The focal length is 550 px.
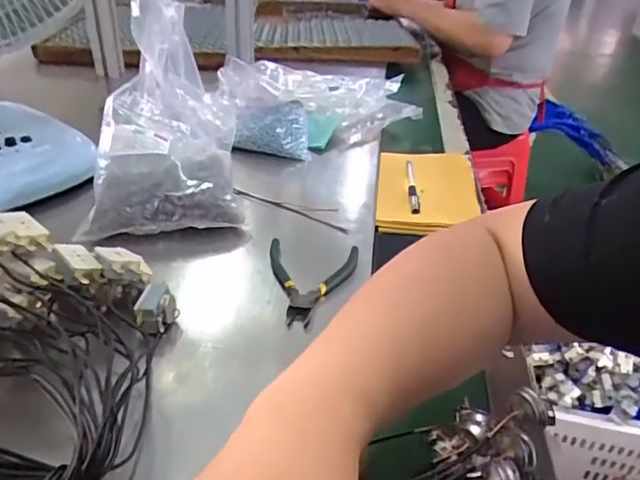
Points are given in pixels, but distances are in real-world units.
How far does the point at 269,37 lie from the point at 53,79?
0.459 m

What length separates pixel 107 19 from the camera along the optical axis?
0.995 m

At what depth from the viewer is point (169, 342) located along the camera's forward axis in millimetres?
469

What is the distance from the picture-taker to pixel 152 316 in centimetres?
44.7

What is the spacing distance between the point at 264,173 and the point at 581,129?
2247 mm

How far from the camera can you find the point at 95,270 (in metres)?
0.450

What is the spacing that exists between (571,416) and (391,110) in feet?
2.155

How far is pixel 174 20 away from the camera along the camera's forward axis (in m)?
0.694

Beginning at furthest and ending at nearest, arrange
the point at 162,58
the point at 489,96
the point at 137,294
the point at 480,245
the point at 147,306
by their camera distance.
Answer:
the point at 489,96 → the point at 162,58 → the point at 137,294 → the point at 147,306 → the point at 480,245

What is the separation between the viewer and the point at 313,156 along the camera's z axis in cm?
79.1

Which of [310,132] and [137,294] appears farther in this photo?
[310,132]

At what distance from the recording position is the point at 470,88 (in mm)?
1524

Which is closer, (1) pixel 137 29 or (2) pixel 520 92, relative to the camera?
(1) pixel 137 29

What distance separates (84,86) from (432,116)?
0.685m

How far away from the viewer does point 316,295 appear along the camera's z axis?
1.646 ft

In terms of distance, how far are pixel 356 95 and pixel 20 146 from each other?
0.553 metres

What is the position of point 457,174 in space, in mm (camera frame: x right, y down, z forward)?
(225, -108, 893)

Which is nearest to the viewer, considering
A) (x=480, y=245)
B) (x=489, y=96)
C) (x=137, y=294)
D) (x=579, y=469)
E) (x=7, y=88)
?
(x=480, y=245)

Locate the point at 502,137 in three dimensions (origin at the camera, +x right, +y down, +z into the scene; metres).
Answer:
(0.504, -0.282, 1.504)

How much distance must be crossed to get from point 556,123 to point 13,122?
2.229 meters

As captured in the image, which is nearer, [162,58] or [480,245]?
[480,245]

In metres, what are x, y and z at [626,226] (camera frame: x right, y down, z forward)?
(0.169, -0.008, 0.301)

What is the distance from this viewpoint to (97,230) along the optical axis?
0.561 metres
